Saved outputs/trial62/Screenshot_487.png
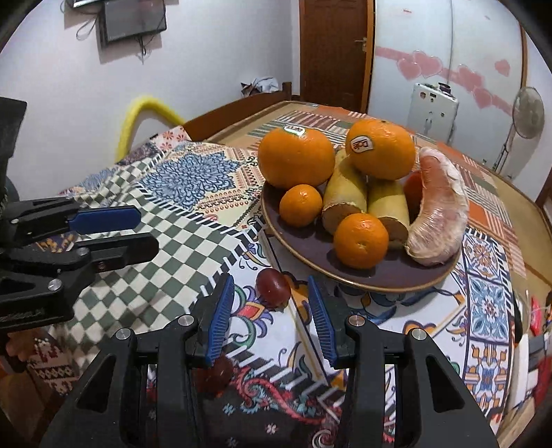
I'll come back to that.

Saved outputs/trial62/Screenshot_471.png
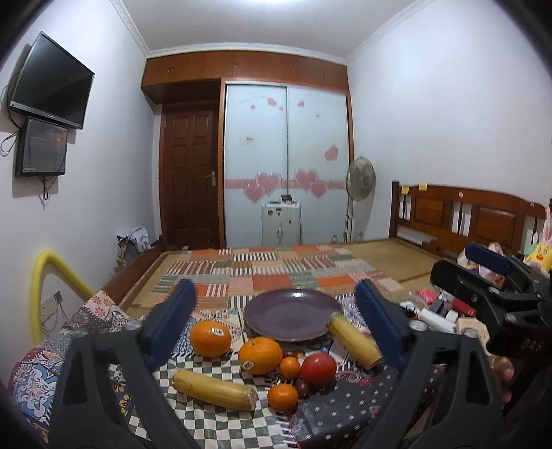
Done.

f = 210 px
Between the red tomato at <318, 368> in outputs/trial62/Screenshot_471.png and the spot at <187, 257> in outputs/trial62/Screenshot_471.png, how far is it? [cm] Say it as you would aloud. One hundred twenty-five centimetres.
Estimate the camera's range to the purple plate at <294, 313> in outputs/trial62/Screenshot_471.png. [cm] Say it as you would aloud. Forty-one centimetres.
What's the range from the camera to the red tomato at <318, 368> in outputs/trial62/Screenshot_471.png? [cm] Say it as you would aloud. Twenty-two centimetres.
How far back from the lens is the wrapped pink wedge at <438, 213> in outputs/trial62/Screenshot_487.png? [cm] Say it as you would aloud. Thirteen centimetres.
